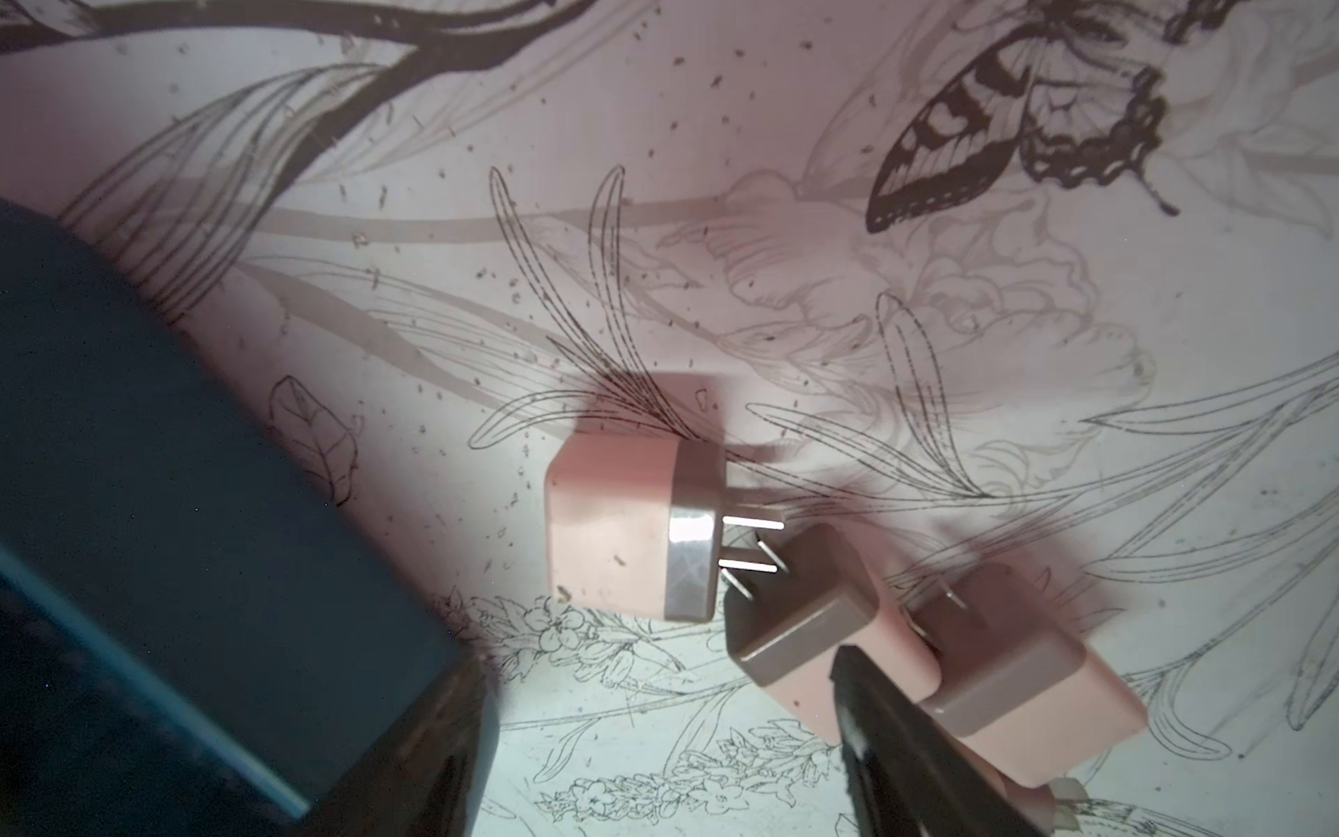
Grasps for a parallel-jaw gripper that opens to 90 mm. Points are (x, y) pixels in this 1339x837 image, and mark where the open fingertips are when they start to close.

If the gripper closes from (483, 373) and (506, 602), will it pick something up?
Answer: No

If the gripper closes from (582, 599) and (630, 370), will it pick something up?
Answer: Yes

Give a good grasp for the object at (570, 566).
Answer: [[532, 488], [748, 526]]

